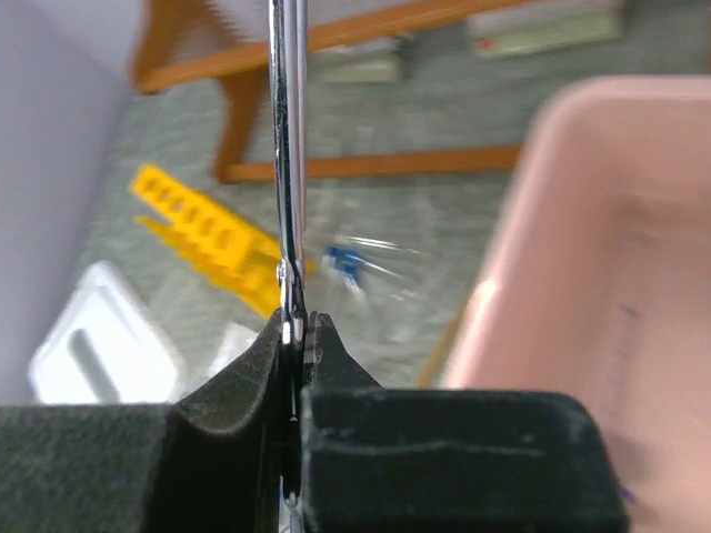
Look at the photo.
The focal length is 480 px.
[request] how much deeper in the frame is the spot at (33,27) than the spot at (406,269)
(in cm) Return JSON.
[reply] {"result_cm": 24.8}
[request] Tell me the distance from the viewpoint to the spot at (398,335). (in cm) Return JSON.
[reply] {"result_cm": 43.4}
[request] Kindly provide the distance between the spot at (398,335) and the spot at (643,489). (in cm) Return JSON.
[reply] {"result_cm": 20.3}
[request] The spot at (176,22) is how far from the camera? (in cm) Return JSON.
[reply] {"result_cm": 50.0}
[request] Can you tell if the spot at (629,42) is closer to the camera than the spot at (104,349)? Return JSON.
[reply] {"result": true}
